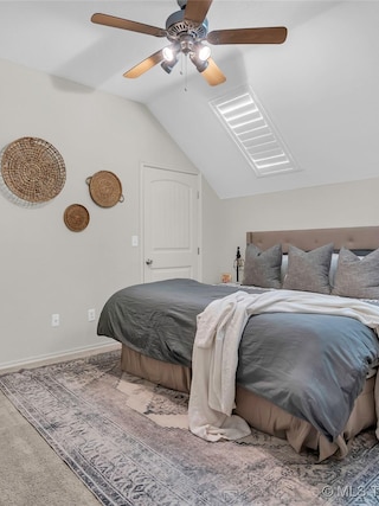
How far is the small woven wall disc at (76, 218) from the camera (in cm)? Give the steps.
Opposite edges: (76, 203), (76, 232)
Actual size ~ 28.8 cm
Size in the image = 232 - 203 = 29 px
Focal length ~ 370 px
Depth = focal length * actual size / size in the image = 370 * 28.8 / 29 = 367.4 cm
